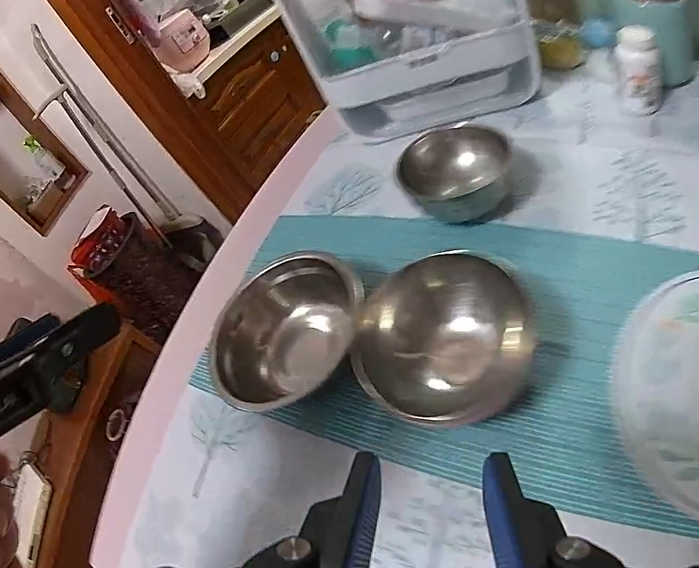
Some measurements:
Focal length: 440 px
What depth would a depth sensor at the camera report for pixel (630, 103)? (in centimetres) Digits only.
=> 39.6
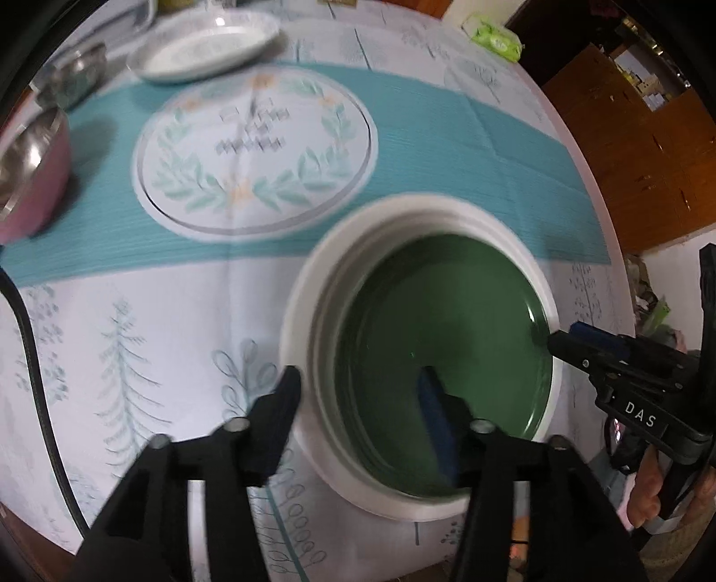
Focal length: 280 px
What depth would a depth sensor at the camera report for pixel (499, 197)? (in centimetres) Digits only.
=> 22.8
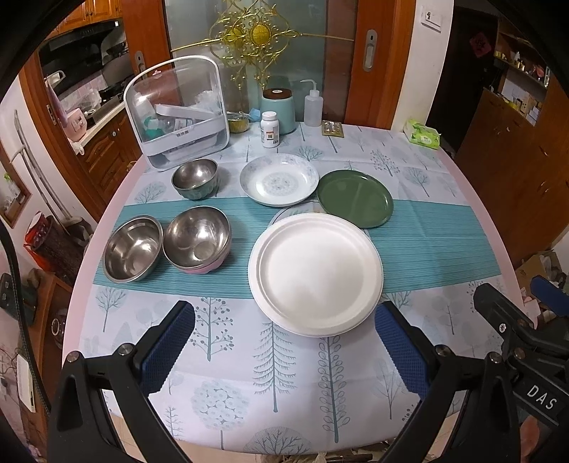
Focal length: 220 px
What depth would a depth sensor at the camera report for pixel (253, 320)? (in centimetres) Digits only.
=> 32.8
